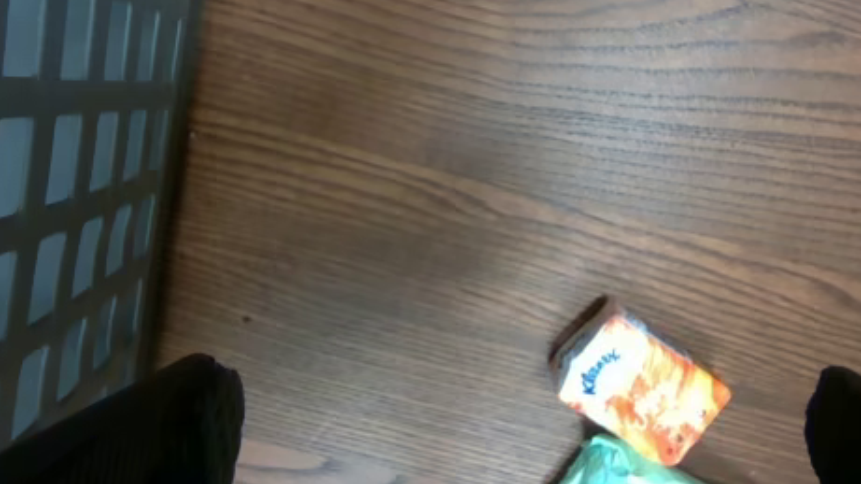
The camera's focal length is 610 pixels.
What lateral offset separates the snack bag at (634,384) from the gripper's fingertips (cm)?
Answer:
Right 5.7 cm.
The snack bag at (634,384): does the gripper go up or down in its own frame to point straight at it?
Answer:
Down.
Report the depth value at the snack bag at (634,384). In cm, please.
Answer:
29.4 cm.
